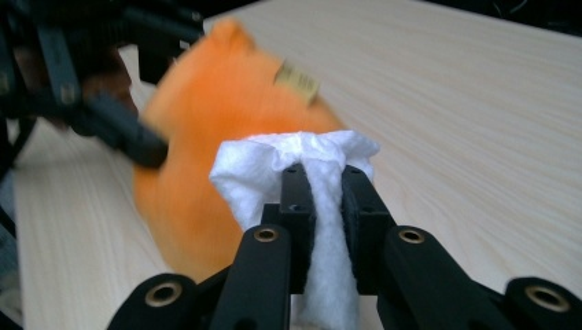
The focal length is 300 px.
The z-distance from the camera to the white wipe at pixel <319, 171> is 9.5cm.
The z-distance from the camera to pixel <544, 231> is 19.1cm.
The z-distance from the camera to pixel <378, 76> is 34.4cm.
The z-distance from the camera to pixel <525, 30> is 38.7cm.
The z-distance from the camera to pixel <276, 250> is 6.3cm.
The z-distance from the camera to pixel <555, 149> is 24.0cm.
